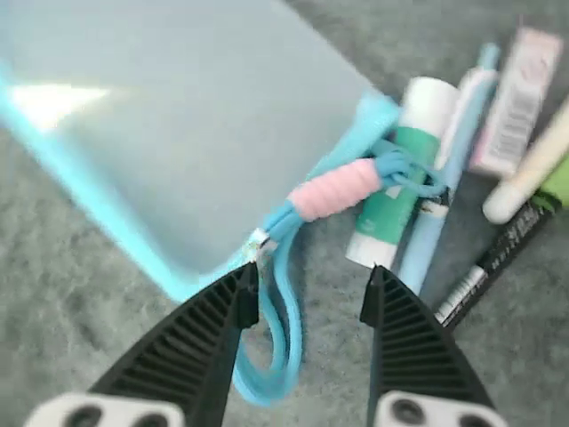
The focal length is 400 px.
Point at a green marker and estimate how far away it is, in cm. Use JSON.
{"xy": [429, 98], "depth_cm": 17.3}
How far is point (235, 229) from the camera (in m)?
0.196
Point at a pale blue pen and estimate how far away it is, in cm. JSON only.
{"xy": [478, 82], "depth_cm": 18.1}
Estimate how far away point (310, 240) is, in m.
0.190
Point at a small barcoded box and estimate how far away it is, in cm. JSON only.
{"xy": [530, 66], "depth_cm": 17.0}
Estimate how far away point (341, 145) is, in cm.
17.3
